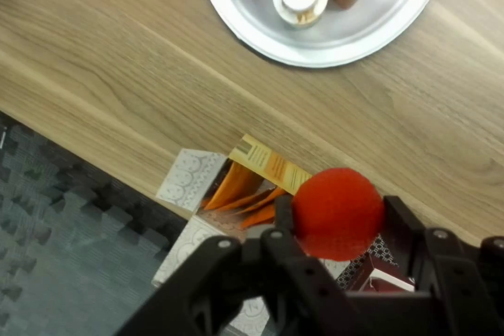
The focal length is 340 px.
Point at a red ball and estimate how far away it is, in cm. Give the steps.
Pixel: (337, 216)
Edges: (335, 168), (342, 261)
Apparent size = sqrt((342 - 335)^2 + (261 - 168)^2) = 93 px
Real size ≈ 4.4 cm
Depth = focal length * real size / apparent size = 340 * 4.4 / 93 = 16.1 cm
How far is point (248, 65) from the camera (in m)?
0.34
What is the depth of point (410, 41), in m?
0.32
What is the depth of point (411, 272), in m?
0.14
